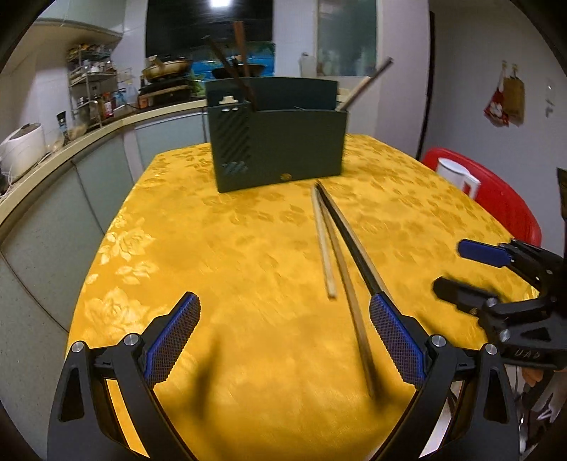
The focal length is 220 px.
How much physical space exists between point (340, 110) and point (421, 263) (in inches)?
9.96

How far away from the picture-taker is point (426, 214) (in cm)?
27.7

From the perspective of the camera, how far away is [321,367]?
0.419 ft

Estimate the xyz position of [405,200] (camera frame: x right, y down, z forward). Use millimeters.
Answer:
(194, -57, 306)

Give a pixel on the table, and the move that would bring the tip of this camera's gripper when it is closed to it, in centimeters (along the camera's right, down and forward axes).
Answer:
(177, 248), offset (-11.6, -2.1, 8.8)

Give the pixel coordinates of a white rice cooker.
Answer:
(25, 149)

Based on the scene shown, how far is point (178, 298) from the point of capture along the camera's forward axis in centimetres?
17.0

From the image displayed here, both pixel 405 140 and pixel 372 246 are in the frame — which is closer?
pixel 372 246

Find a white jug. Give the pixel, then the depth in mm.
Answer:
[457, 174], 546 mm

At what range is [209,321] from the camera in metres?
0.154

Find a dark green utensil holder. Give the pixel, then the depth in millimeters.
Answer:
[279,141], 290 millimeters

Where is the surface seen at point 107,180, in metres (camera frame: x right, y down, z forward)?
(-0.759, -0.240, 0.694)

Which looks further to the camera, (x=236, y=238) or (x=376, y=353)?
(x=236, y=238)

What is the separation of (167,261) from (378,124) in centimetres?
99.6

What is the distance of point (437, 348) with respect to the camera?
0.059 meters

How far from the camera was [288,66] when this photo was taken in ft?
4.053

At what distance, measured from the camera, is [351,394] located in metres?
0.110

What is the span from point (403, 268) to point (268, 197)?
19.7 cm

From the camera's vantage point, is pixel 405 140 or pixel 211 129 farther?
pixel 405 140

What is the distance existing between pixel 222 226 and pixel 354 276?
0.156 meters

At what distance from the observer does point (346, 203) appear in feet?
0.957
